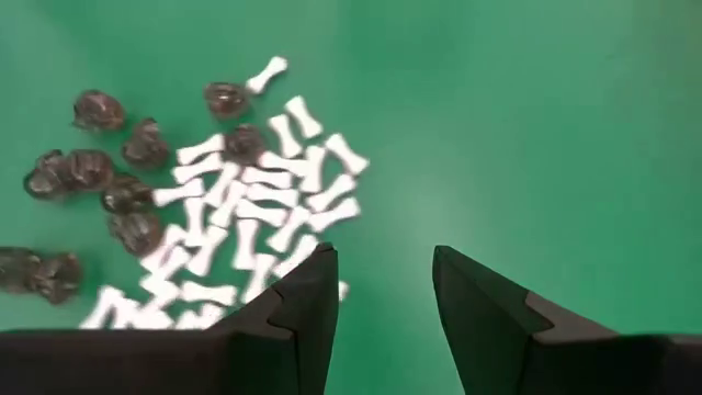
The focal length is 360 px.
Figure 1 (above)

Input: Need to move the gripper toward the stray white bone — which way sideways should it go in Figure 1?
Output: left
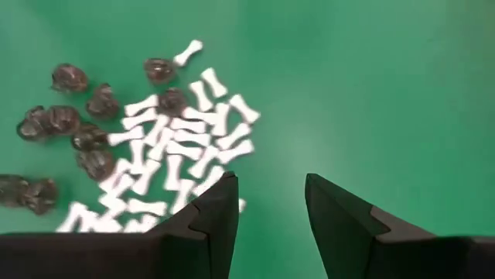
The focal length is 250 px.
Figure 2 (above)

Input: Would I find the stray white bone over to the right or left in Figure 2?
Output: left
